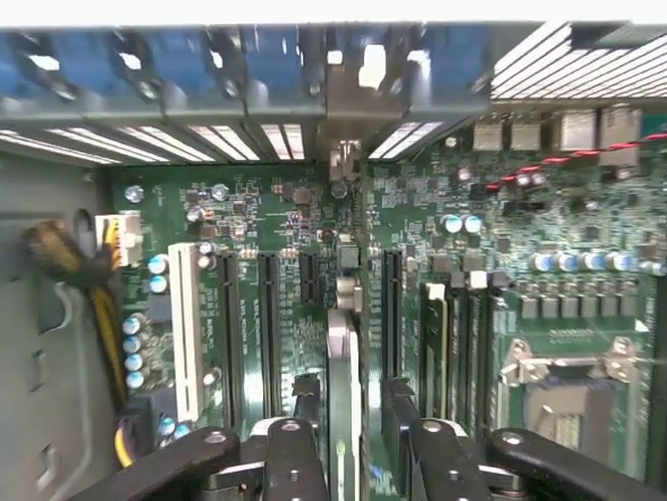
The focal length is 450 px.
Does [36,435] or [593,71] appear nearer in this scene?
[593,71]

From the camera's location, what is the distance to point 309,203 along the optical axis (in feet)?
0.73

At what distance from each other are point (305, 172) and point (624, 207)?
0.537 feet

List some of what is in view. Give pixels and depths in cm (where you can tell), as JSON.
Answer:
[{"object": "motherboard", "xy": [511, 244], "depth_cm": 22.8}, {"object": "gpu", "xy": [343, 403]}]

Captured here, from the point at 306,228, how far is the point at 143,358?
0.10 meters

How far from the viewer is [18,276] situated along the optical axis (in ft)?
0.51

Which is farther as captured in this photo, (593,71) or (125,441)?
(125,441)

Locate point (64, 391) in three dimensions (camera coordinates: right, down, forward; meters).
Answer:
(-0.113, 0.059, 0.182)

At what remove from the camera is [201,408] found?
0.724ft

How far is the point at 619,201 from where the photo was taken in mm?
229

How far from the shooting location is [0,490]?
14.4 centimetres

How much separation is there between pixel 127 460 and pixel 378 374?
0.403 feet

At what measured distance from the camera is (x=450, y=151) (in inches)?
8.71

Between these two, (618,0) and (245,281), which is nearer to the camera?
(618,0)

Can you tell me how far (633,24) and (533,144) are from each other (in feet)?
0.46

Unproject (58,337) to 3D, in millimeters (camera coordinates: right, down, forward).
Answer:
(-113, 36, 178)

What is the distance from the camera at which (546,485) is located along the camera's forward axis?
0.291 feet

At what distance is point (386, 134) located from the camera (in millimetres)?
145
